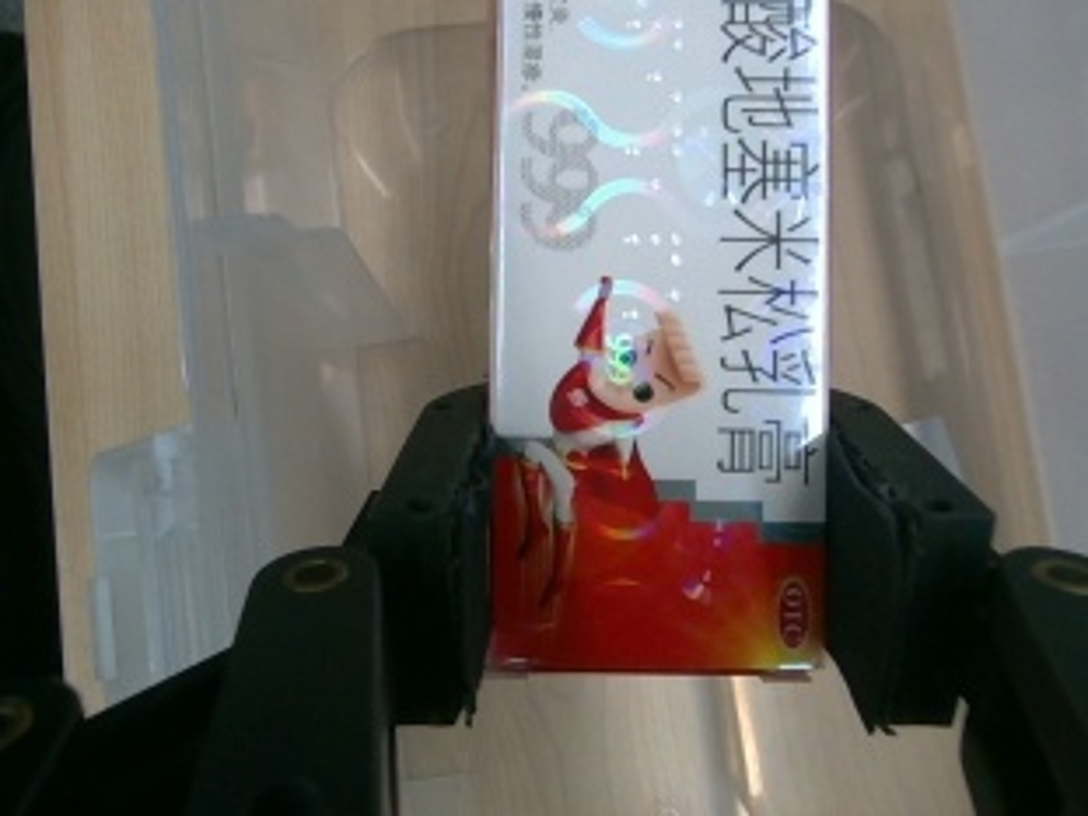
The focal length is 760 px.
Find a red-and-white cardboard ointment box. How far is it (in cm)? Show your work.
Position in the image: (659, 208)
Endpoints: (494, 322), (826, 324)
Apparent span = sqrt((826 - 494)^2 + (324 - 322)^2) = 332 px
Actual span ≈ 3.9 cm
Depth = focal length * actual span / apparent span = 760 * 3.9 / 332 = 8.9 cm
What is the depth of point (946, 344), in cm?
23.1
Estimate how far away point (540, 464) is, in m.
0.090
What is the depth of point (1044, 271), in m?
0.236
